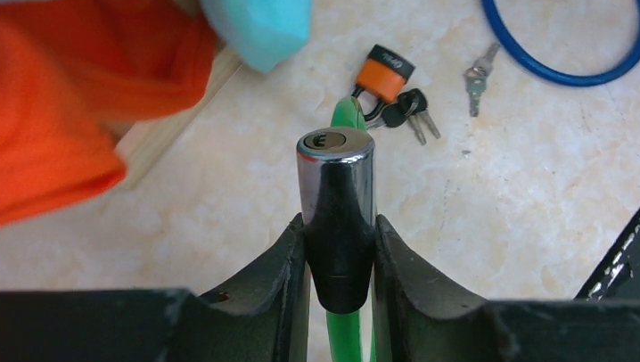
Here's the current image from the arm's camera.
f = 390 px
The 3D distance between the surface at (575, 32) and the surface at (568, 130) comes to 109 millimeters.
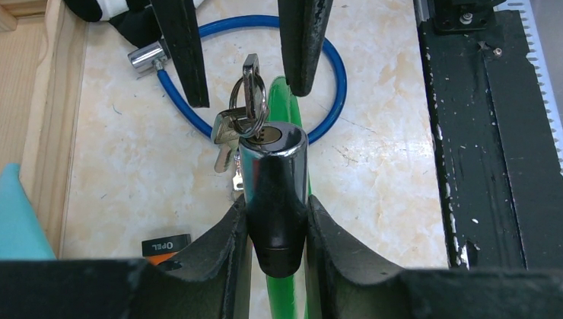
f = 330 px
The 3D distance between the surface at (360, 46) and the surface at (171, 0) comes to 357 millimeters.
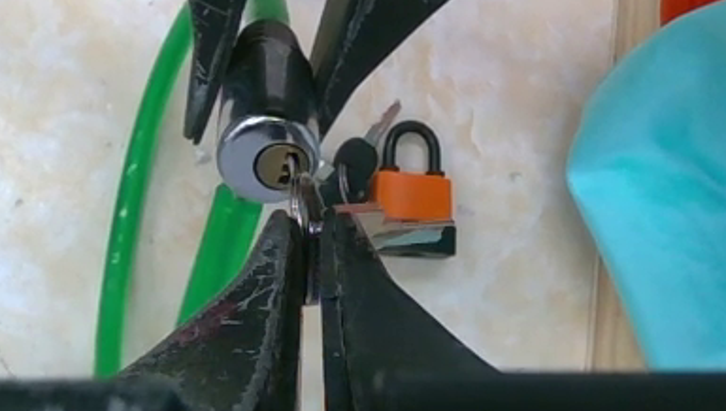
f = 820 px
The 3D distance between the surface at (709, 40) and the surface at (136, 70) comes to 269 millimeters.
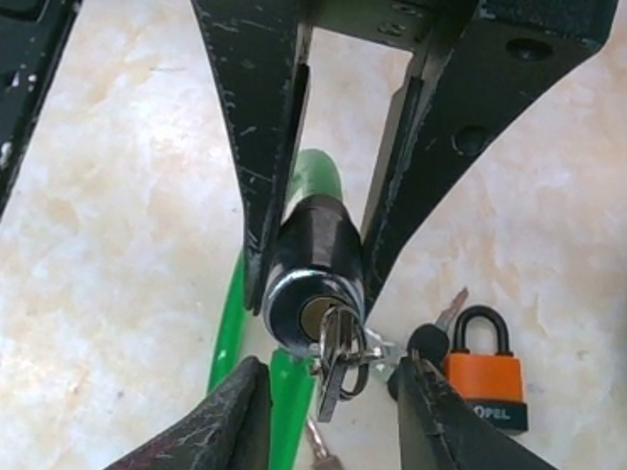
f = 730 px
The 3D distance between the surface at (321, 132) and the surface at (487, 32) comes to 333 millimeters.
